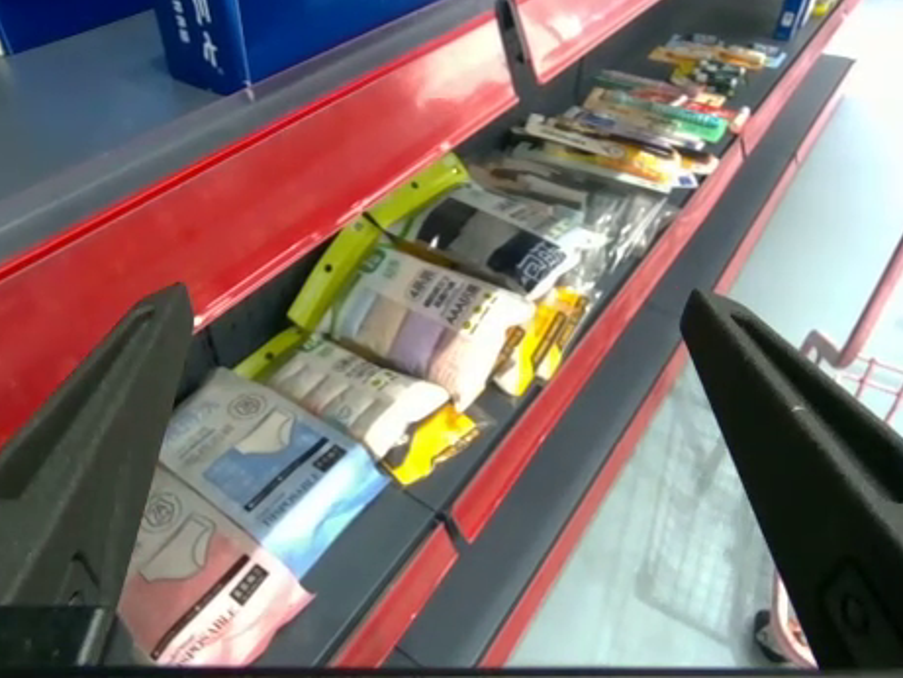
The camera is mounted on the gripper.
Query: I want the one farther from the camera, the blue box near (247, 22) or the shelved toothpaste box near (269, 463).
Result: The shelved toothpaste box is further.
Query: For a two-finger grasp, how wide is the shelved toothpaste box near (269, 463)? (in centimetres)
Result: Around 11.5cm, I'd say.
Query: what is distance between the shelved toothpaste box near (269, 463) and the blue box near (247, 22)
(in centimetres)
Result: ~42.3cm
